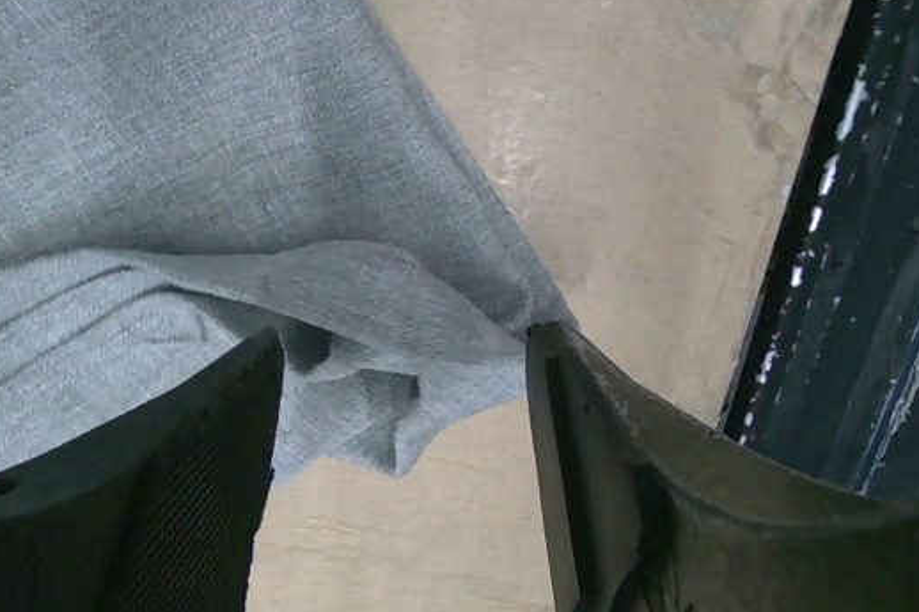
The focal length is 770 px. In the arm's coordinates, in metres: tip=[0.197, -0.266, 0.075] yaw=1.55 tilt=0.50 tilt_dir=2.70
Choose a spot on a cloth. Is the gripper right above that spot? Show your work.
Cloth: pixel (87, 158)
Going straight down, the gripper lands at: (375, 216)
Gap right in the picture ≈ -0.068 m
Gap up in the picture ≈ 0.022 m
Picture right, in the arm's axes = (cos(yaw), sin(yaw)) = (cos(1.55), sin(1.55)) = (0.021, 1.000)
Picture up, in the arm's axes = (-sin(yaw), cos(yaw)) = (-1.000, 0.021)
Move = gap right × picture right + gap up × picture up = -0.068 × (0.021, 1.000) + 0.022 × (-1.000, 0.021) = (-0.023, -0.068) m
Goal = tip + move = (0.197, -0.266) + (-0.023, -0.068) = (0.174, -0.334) m
Distance to move = √((-0.023)² + (-0.068)²) = 0.072 m
Lined up (within 0.02 m)? 0.072 ≥ 0.02, so no
